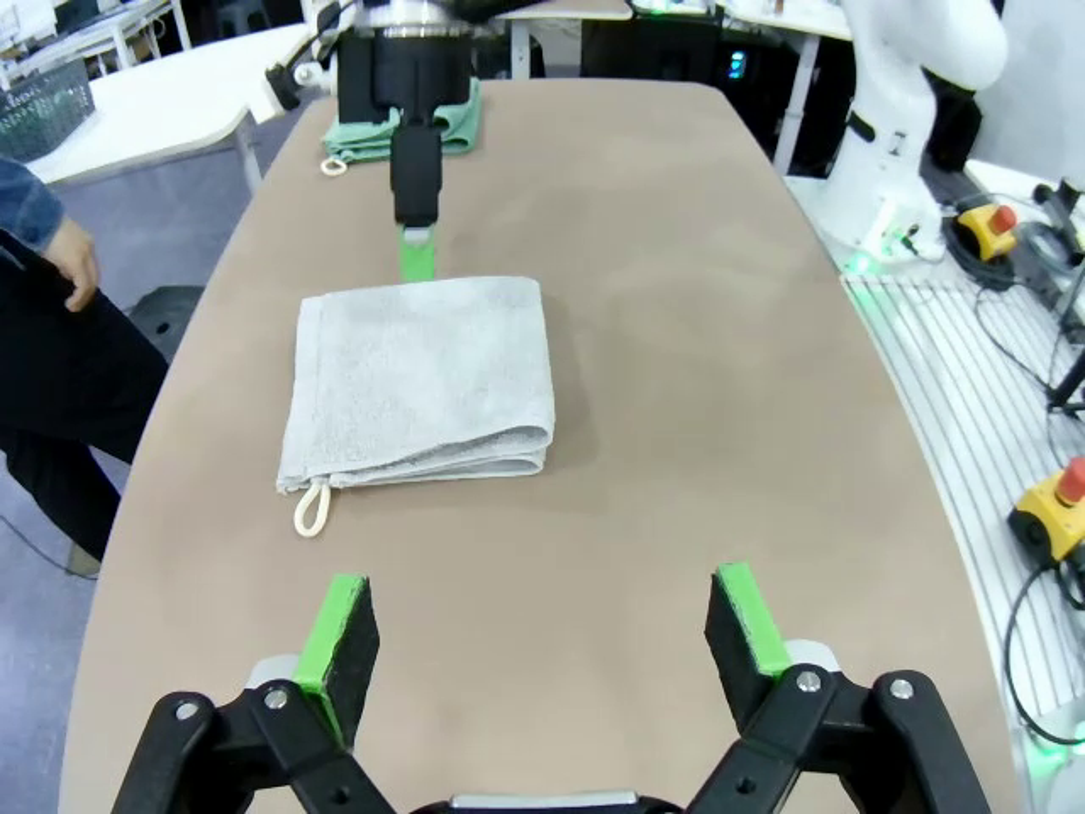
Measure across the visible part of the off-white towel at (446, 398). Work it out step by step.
True span ≈ 19.0 cm
Edge pixels: (289, 418), (551, 385)
Span in pixels = √((551 - 289)² + (418 - 385)²) = 264 px
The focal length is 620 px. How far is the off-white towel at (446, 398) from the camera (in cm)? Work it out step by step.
Distance = focal length · true span / span in pixels = 620 · 19.0 / 264 = 44.6 cm
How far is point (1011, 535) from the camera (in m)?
0.507
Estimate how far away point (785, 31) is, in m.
1.521
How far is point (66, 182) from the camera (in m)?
0.744
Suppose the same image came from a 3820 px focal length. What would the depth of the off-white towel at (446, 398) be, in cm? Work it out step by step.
Distance = focal length · true span / span in pixels = 3820 · 19.0 / 264 = 274.9 cm
